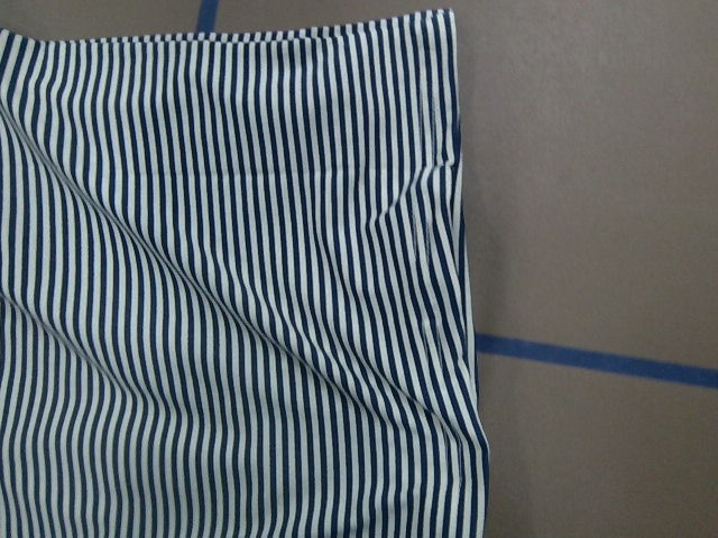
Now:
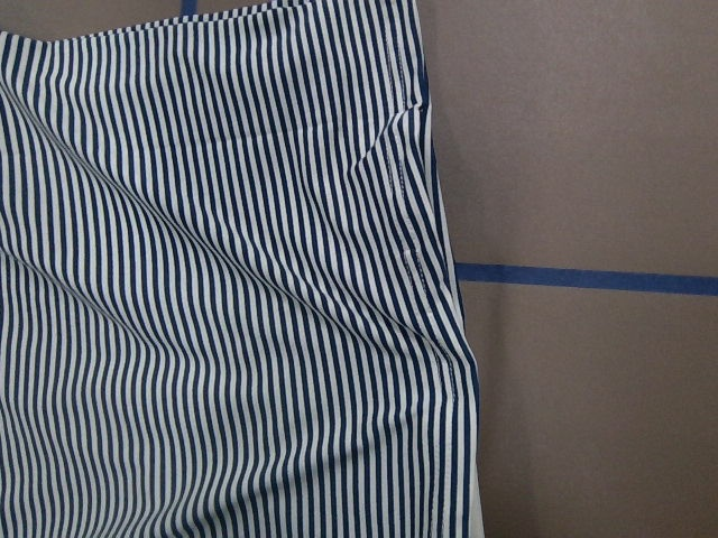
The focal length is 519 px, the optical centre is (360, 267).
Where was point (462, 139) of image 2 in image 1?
[490, 200]
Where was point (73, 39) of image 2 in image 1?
[71, 42]
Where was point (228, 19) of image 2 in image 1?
[249, 43]
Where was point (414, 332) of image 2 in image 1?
[424, 407]
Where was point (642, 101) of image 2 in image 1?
[680, 180]
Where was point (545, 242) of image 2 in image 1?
[568, 320]
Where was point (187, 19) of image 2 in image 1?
[204, 37]
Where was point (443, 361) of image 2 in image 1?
[452, 441]
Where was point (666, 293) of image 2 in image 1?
[689, 385]
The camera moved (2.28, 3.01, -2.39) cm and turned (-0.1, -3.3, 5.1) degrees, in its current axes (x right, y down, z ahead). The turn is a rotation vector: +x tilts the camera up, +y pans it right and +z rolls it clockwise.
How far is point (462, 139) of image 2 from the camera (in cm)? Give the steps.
Same point in image 1: (490, 200)
Lens distortion: small
Corrected for the turn = (490, 200) rotated by (0.1, 3.3, -5.1) degrees = (516, 185)
Disparity in x = 516 − 462 = 54 px
Pixels from centre = 516 − 360 = 156 px
Depth = (focal length × move right − pixels from centre × move ahead) / disparity = (519 × 2.28 − 156 × (-2.39)) / 54 = (1183.32 − (-372.84)) / 54 = 1556.16 / 54 = 28.8 cm
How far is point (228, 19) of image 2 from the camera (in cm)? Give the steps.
Same point in image 1: (249, 43)
Lens distortion: small
Corrected for the turn = (249, 43) rotated by (0.1, 3.3, -5.1) degrees = (261, 54)
Disparity in y = 54 − 19 = 35 px
Pixels from centre = 54 − 267 = -213 px
Depth = (focal length × move down − pixels from centre × move ahead) / disparity = (519 × 3.01 − (-213) × (-2.39)) / 35 = (1562.19 − 509.07) / 35 = 1053.12 / 35 = 30.1 cm
